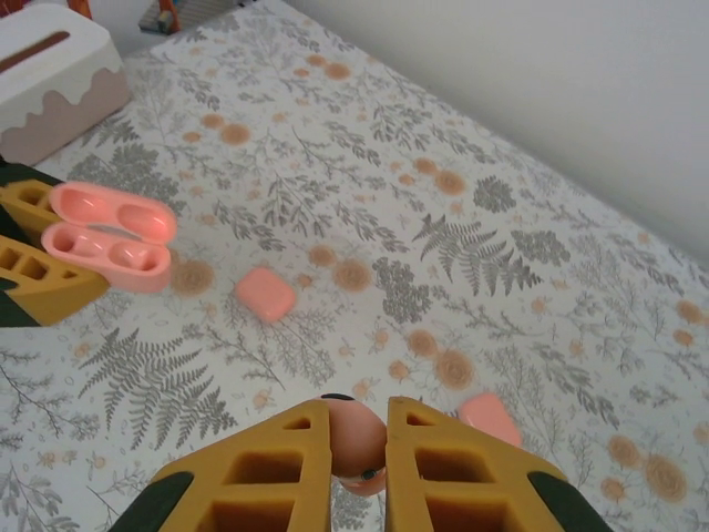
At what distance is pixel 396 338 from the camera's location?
17.86 inches

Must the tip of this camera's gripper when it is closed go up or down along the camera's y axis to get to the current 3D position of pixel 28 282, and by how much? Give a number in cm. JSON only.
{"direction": "up", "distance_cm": 2.6}

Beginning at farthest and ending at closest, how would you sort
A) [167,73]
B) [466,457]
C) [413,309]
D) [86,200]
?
1. [167,73]
2. [413,309]
3. [86,200]
4. [466,457]

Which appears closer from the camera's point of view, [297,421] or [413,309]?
[297,421]

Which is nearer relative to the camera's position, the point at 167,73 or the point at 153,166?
the point at 153,166

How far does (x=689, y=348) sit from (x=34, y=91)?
78.0cm

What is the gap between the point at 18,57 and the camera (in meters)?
0.504

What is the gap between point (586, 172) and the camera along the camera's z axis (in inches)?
24.25

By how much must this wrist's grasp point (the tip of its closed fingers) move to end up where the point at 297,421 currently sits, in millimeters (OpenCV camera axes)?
(-11, -5, -12)

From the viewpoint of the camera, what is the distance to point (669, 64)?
473 millimetres

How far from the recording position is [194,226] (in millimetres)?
502

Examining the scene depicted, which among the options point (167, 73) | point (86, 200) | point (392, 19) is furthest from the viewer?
point (392, 19)

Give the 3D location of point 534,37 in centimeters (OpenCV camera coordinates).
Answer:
(22.9, -29.1, 55.3)

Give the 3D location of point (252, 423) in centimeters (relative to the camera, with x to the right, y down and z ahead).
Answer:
(-9.5, 14.5, 39.7)

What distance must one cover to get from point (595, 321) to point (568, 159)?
25.7 cm

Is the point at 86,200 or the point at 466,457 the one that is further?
the point at 86,200

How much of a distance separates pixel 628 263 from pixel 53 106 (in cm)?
71.3

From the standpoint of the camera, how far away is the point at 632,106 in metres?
0.524

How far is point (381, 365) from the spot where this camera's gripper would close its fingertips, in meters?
0.351

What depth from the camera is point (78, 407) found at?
1.278 ft

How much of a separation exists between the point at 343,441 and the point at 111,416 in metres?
0.387

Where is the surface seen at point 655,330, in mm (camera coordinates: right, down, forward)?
(338, 74, 488)

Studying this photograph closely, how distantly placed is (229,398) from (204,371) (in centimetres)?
3.7

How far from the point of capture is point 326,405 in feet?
0.286

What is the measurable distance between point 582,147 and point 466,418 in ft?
1.369

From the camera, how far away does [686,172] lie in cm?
52.7

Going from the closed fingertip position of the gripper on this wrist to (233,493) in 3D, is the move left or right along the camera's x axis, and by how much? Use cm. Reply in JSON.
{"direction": "left", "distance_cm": 1.7}
